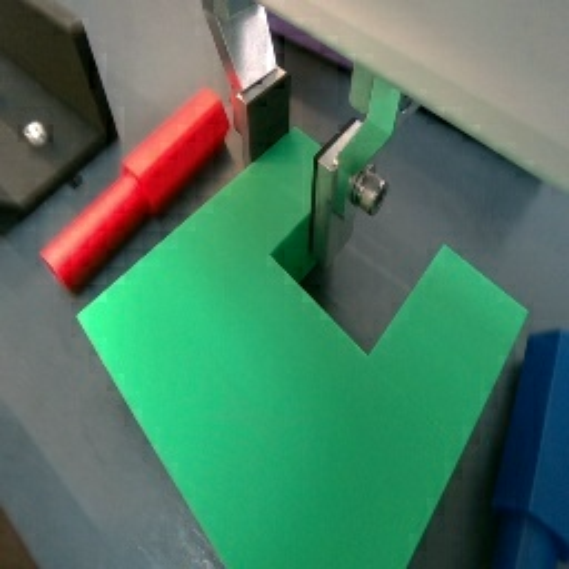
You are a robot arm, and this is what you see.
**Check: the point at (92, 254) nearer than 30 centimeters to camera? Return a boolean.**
True

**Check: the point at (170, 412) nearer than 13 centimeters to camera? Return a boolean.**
True

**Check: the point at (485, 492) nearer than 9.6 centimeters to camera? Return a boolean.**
False

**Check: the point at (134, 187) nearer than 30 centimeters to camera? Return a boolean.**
True

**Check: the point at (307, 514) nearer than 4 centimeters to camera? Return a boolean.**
False

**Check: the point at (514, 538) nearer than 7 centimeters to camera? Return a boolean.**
False

